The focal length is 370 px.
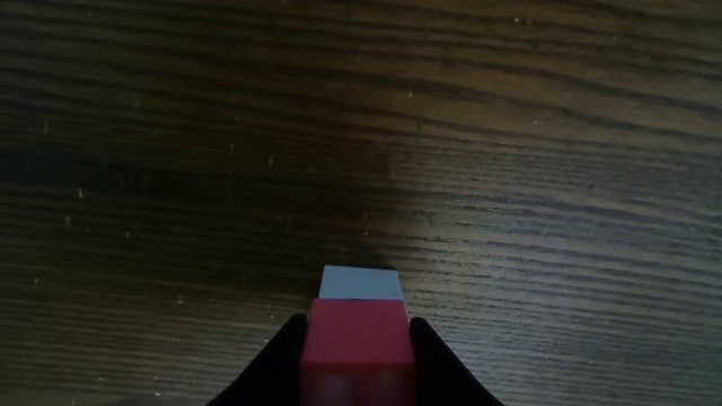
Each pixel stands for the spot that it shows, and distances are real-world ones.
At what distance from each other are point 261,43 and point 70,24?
5.8 cm

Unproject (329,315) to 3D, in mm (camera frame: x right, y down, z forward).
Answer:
(-6, 28, 91)

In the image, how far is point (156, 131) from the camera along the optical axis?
117 millimetres

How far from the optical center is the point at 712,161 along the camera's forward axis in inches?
4.78

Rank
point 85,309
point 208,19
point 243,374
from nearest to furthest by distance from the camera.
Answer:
point 243,374 → point 208,19 → point 85,309

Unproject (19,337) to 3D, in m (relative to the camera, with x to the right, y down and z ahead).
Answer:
(-0.123, 0.049, 0.133)

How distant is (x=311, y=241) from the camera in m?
0.126

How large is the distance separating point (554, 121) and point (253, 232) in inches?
4.19

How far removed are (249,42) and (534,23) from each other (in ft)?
0.287

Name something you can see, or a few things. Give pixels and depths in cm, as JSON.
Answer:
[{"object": "red cube", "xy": [355, 355], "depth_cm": 7.7}]

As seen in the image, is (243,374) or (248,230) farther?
(248,230)

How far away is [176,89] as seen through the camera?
11.5 cm

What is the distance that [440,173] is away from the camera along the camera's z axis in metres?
0.121

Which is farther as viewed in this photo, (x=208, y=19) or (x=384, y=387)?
(x=208, y=19)

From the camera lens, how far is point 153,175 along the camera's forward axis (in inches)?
4.75

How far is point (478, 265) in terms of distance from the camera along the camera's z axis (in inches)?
5.07

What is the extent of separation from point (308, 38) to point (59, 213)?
0.336 ft

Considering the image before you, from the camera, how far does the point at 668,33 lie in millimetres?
112
